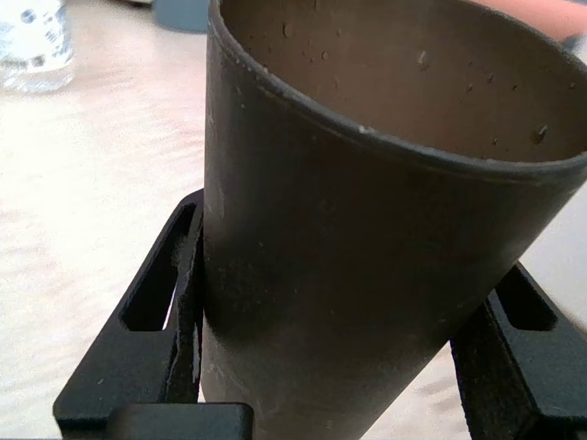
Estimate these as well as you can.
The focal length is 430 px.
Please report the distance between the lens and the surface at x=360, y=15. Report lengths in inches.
Roughly 4.5 in
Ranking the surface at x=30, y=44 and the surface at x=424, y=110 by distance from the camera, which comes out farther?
The surface at x=30, y=44
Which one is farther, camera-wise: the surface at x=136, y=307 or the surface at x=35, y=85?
The surface at x=35, y=85
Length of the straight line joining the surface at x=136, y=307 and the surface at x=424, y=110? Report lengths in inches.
Roughly 3.6 in
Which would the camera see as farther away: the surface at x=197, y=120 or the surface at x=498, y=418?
The surface at x=197, y=120
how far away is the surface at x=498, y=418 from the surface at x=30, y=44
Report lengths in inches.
Roughly 17.5 in
